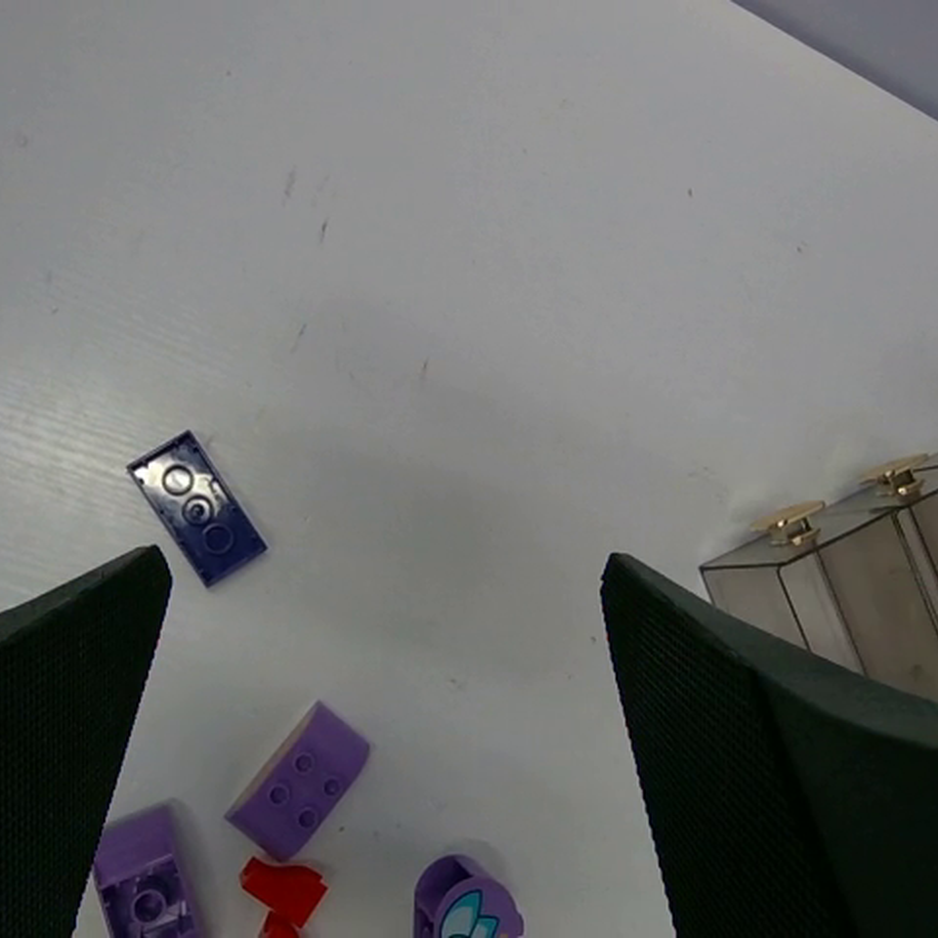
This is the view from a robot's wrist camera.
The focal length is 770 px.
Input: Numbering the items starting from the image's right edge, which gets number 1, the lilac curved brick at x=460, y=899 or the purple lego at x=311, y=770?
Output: the lilac curved brick
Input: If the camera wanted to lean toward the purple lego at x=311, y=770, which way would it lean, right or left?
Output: left
